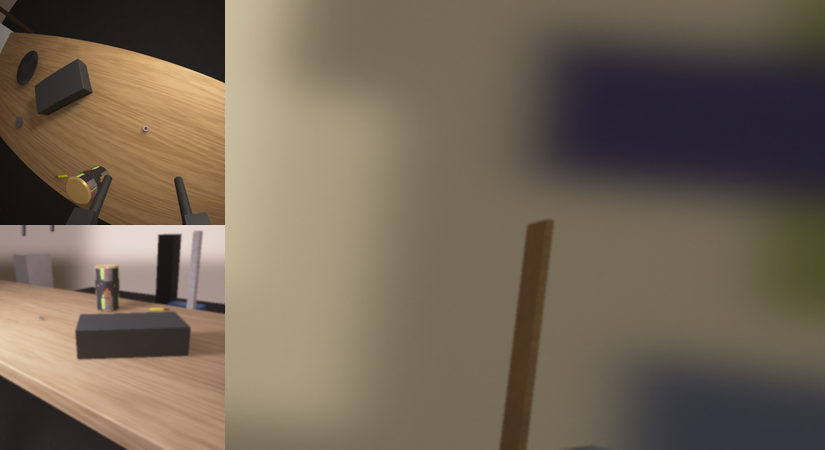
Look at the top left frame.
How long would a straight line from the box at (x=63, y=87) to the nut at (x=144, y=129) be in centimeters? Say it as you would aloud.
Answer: Twenty-five centimetres
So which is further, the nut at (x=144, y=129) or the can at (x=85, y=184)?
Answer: The nut
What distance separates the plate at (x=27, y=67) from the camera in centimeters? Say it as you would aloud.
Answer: Fifty-seven centimetres
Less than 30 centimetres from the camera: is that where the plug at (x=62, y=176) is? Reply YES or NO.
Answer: NO
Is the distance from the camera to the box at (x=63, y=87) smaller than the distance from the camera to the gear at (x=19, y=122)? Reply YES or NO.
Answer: YES
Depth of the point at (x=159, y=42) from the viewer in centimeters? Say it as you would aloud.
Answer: One hundred thirty-three centimetres
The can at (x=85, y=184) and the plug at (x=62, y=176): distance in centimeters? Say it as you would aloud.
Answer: Twenty centimetres
